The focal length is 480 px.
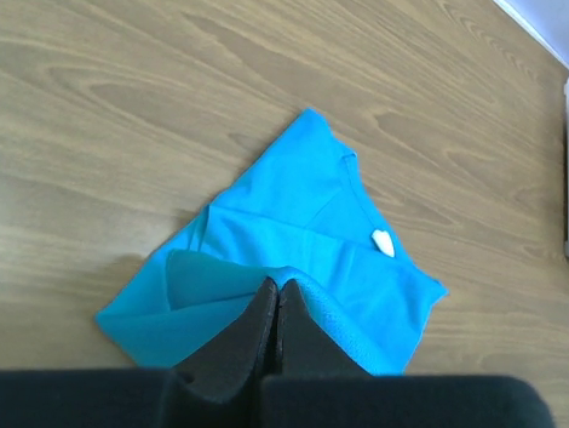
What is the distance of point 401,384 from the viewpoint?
32 millimetres

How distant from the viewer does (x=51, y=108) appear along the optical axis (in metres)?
0.277

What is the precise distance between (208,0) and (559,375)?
0.583 meters

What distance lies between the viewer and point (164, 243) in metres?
0.304

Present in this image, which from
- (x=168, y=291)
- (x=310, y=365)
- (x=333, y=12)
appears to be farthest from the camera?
(x=333, y=12)

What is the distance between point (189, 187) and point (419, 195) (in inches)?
9.39

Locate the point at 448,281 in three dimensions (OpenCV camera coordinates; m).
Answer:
(0.164, 0.068, 0.467)

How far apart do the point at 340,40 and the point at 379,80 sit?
0.053 meters

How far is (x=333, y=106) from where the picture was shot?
0.406m

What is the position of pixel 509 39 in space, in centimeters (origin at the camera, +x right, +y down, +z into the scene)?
(28.9, -22.4, 60.3)

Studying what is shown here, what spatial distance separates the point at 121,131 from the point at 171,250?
0.265 ft

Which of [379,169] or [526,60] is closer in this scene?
[379,169]

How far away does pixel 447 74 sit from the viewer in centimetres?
51.3

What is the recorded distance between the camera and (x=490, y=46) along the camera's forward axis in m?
0.574

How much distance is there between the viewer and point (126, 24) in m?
0.310

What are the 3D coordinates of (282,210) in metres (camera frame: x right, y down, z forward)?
(-0.001, -0.002, 0.348)

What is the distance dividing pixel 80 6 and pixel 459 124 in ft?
1.262

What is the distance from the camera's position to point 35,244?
262mm

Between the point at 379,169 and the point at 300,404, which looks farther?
the point at 379,169

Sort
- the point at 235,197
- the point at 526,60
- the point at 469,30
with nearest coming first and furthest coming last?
the point at 235,197
the point at 469,30
the point at 526,60

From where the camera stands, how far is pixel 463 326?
0.472 metres

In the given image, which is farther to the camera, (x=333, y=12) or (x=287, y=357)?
(x=333, y=12)

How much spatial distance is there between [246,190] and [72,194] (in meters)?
0.111
